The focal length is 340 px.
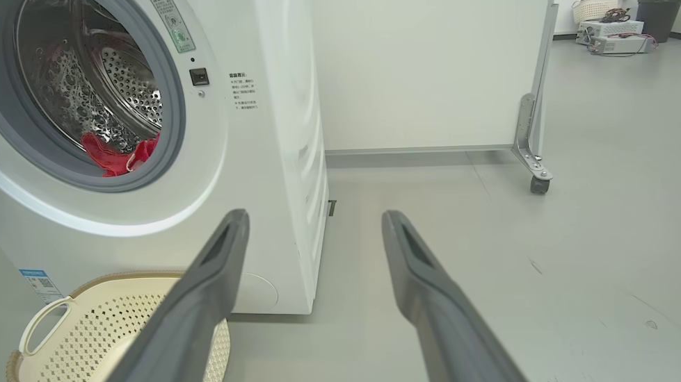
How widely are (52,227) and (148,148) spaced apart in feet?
0.75

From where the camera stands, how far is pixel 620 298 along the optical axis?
0.67 m

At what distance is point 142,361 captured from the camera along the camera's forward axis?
0.06 meters

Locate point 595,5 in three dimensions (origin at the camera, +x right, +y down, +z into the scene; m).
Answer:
(1.828, -1.339, 2.676)

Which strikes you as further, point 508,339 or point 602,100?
point 602,100

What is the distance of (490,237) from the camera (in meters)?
0.85

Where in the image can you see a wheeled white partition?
(543,78)

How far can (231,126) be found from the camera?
44.1 centimetres

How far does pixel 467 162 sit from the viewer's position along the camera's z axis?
120.0 centimetres

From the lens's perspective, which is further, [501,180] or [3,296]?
[501,180]

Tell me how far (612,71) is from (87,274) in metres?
2.63

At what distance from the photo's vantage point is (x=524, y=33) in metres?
0.93

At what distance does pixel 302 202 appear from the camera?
568 millimetres

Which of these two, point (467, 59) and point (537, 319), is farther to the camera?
point (467, 59)

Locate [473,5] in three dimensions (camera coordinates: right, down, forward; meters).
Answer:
(0.324, -0.457, 0.903)

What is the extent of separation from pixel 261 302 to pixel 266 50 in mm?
432

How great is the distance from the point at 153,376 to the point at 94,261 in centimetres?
67.2

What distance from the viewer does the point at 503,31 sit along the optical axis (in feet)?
3.06
